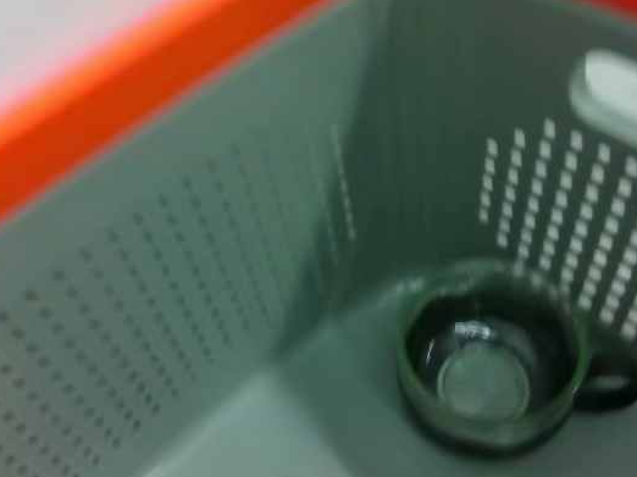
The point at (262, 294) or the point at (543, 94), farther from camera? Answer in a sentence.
Between the point at (262, 294) and the point at (543, 94), the greater distance from the camera belongs to the point at (262, 294).
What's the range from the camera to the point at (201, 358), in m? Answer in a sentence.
From the viewpoint of this photo, the point at (201, 358) is 0.309 metres away.
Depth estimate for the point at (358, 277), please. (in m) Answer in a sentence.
From the lens, the point at (358, 277) is about 0.348 metres away.
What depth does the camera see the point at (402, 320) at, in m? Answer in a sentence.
Measured from the camera, the point at (402, 320) is 0.320 metres away.
